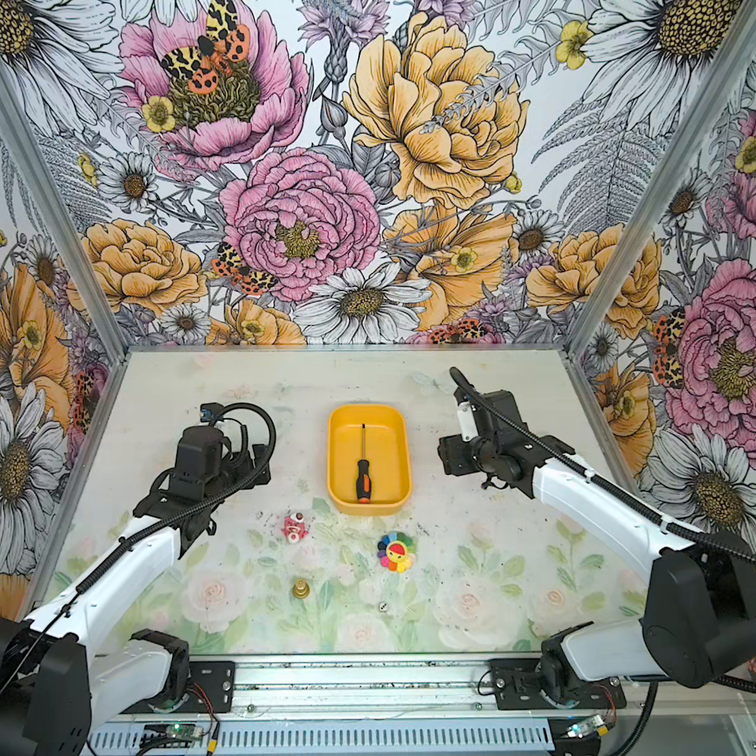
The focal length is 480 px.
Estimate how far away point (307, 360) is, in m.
1.226
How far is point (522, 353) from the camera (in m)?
1.258
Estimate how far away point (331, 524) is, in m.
0.931
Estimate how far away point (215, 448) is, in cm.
66.6
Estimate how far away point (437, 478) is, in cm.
100.7
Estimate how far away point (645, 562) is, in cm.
47.4
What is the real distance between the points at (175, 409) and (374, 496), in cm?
50.1
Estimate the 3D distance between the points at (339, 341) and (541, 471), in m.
0.757
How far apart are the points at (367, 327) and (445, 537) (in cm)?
56.1
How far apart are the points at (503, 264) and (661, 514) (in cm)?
73.6
